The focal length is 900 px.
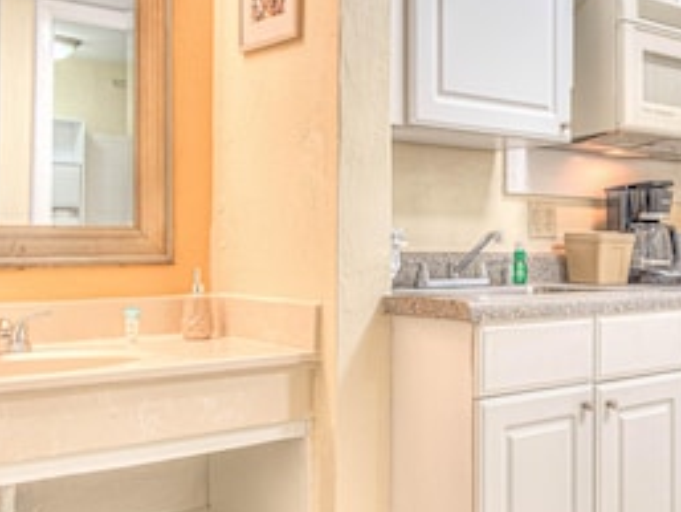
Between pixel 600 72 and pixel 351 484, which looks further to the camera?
pixel 600 72

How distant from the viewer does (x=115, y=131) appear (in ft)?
7.92

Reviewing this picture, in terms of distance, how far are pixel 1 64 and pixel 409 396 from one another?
1212mm

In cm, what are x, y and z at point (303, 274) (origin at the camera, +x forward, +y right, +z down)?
(214, -7, 4)

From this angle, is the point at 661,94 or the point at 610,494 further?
the point at 661,94

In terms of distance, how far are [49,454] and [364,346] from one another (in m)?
0.65

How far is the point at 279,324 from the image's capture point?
2.19m

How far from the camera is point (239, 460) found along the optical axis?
7.82ft

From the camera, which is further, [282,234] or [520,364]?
[282,234]

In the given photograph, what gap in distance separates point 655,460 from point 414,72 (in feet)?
3.61

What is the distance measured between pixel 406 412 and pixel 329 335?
0.80 ft

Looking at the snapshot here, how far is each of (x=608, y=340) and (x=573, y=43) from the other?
3.29ft

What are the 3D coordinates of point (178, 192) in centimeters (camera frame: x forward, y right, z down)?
(249, -40, -17)

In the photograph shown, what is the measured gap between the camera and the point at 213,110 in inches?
99.4

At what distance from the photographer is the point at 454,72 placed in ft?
7.20

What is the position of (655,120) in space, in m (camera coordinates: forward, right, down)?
(2.49, 0.92, -0.40)

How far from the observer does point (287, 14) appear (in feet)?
7.13

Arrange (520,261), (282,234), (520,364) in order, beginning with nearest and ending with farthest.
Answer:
1. (520,364)
2. (282,234)
3. (520,261)

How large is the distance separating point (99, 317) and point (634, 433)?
133 cm

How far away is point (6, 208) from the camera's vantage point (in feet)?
7.55

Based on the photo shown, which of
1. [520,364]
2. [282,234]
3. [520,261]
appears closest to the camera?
[520,364]

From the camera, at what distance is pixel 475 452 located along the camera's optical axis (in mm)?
1834

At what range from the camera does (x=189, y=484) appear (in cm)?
251
